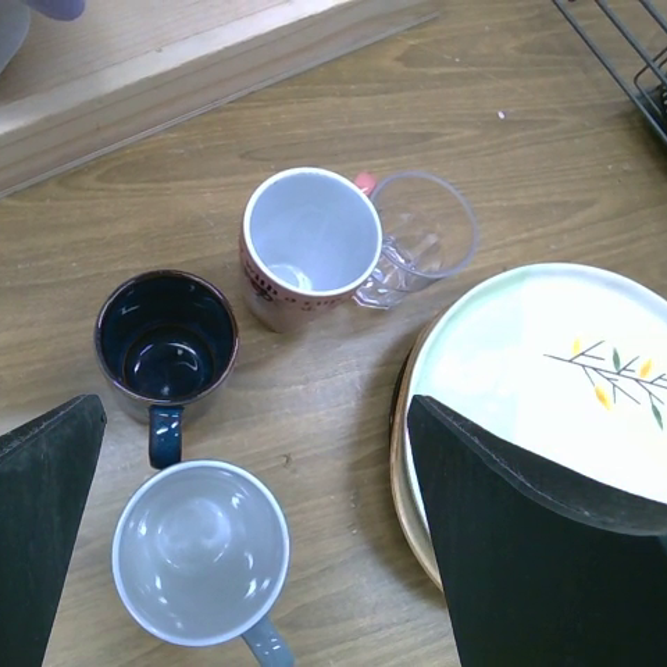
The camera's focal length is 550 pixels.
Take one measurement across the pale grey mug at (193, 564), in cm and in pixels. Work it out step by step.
Actual span ≈ 6.7 cm
Edges: (113, 568), (287, 561)
Span in the image = sqrt((287 - 113)^2 + (568 - 561)^2) = 174 px
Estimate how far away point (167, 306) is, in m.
0.277
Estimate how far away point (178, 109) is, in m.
0.354
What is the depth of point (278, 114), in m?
0.384
